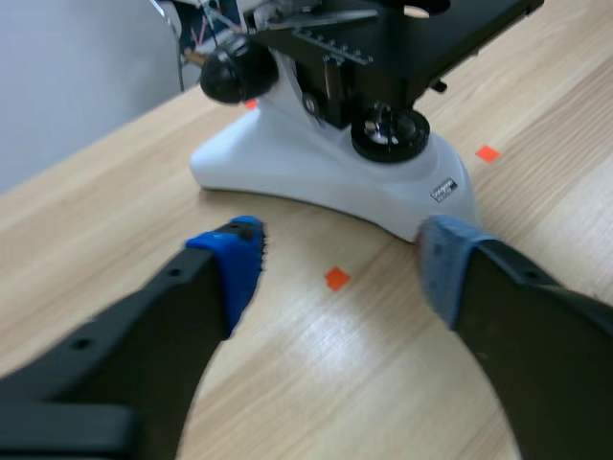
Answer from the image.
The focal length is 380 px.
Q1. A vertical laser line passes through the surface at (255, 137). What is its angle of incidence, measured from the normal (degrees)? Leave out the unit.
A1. 14

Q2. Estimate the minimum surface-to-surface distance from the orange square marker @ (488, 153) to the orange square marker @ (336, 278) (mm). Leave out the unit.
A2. 196

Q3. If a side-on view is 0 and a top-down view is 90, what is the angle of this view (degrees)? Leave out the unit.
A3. 52

